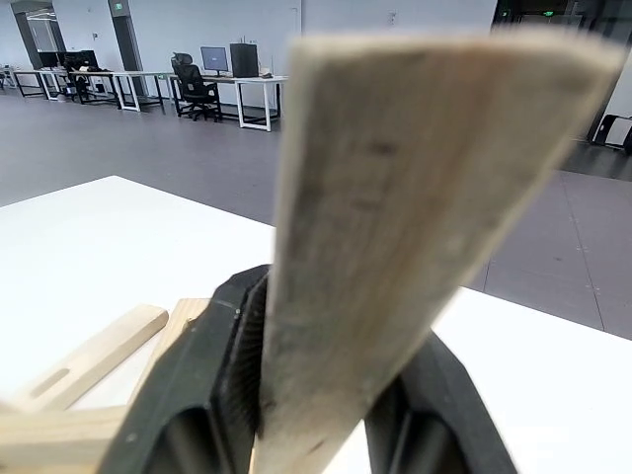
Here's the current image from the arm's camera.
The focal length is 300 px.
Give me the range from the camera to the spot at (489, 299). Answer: Depth: 14.0in.
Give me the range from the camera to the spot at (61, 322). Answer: Depth: 12.4in.
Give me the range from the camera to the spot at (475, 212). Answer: Depth: 1.6in.
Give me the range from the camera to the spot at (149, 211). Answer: Depth: 21.9in.
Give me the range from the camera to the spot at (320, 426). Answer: Depth: 2.7in.
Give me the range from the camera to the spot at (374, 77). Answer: Depth: 1.3in.
